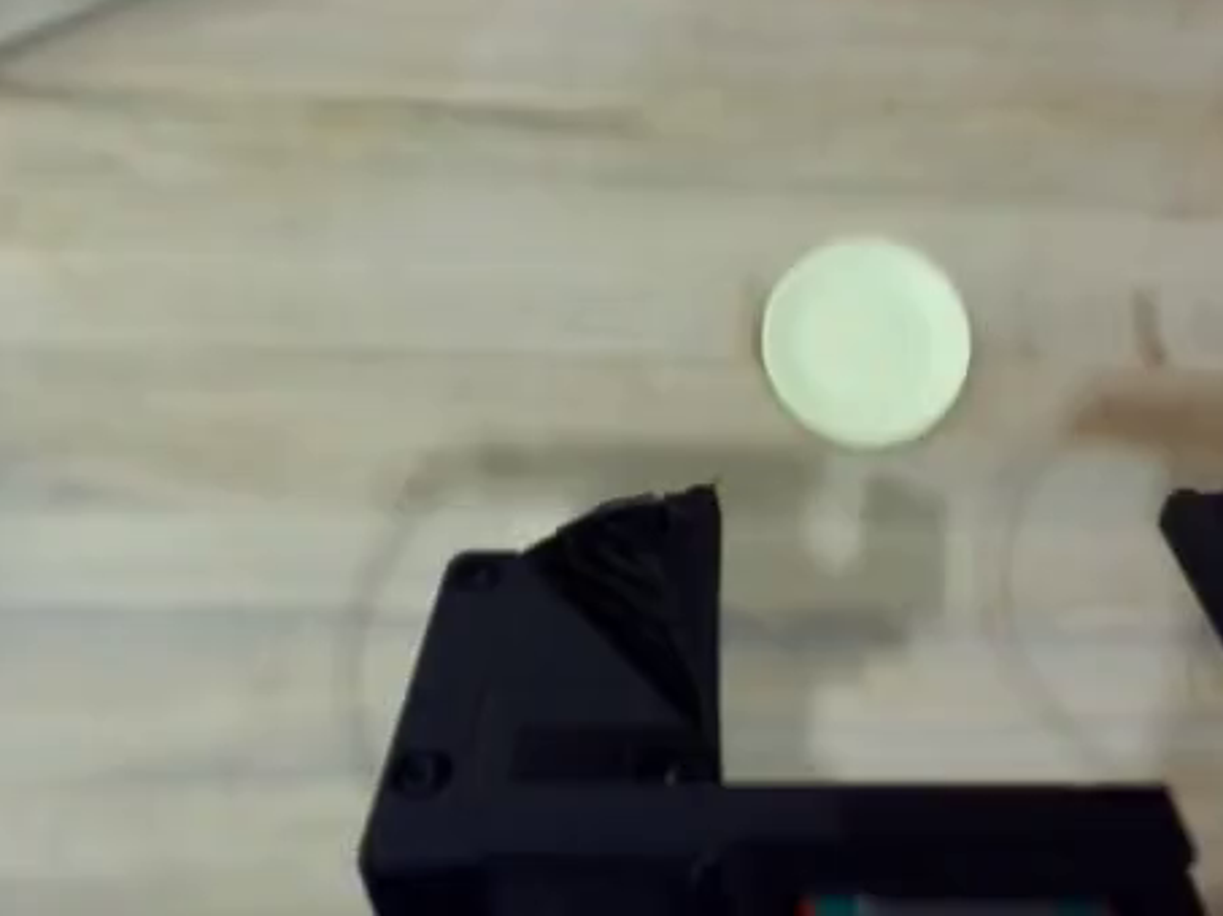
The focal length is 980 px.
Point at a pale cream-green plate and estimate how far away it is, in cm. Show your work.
Pixel: (865, 336)
Edge pixels: (762, 343), (970, 343)
Size in the image = 970 − 762 = 208 px
Actual size ≈ 11.5 cm
Distance from the camera = focal length × actual size ÷ size in the image = 980 × 11.5 ÷ 208 = 54.2 cm
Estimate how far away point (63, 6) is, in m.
0.516
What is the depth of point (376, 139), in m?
0.531
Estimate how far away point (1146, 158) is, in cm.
56.8
